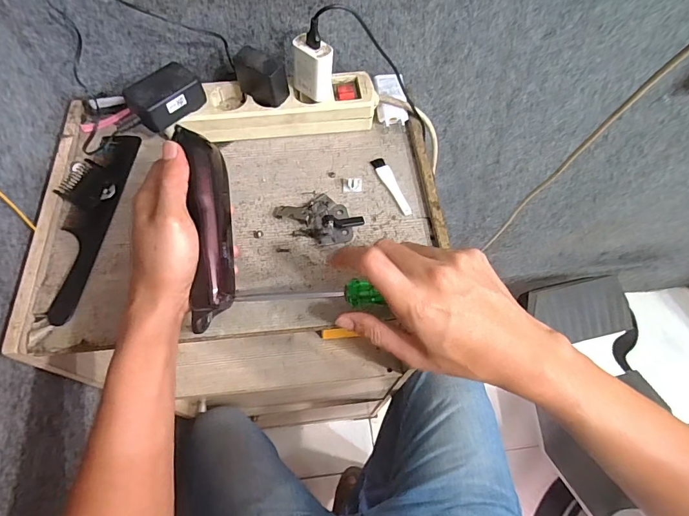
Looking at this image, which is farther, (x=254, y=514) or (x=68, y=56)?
(x=254, y=514)

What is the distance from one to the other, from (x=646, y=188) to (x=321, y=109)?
2.271 ft

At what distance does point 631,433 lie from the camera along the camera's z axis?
30.0 cm

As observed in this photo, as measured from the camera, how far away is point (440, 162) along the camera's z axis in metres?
0.646

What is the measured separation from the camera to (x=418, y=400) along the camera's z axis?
0.701m

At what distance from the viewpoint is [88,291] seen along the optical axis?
1.230 ft

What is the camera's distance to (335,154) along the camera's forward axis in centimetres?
45.5

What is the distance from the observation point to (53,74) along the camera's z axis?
43.6cm

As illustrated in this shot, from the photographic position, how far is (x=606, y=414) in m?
0.296

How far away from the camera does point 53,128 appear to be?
443 mm

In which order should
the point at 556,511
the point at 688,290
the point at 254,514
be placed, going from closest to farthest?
1. the point at 254,514
2. the point at 556,511
3. the point at 688,290

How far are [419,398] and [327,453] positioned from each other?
543mm

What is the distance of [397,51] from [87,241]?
15.32 inches

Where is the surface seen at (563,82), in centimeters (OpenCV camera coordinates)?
(28.7, -23.1, 53.1)

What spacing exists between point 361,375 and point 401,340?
33.4 centimetres

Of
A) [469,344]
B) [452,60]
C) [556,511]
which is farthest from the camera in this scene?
[556,511]

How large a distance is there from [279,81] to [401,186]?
0.165 m

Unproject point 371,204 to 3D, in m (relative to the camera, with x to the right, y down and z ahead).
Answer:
(0.028, -0.056, 0.427)

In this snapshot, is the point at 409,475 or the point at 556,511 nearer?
the point at 409,475

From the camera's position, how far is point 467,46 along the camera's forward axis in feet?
1.543

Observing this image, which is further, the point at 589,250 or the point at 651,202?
the point at 589,250

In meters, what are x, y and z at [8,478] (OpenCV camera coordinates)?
(-0.284, 0.186, 0.343)

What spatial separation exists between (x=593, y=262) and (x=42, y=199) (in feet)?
3.875
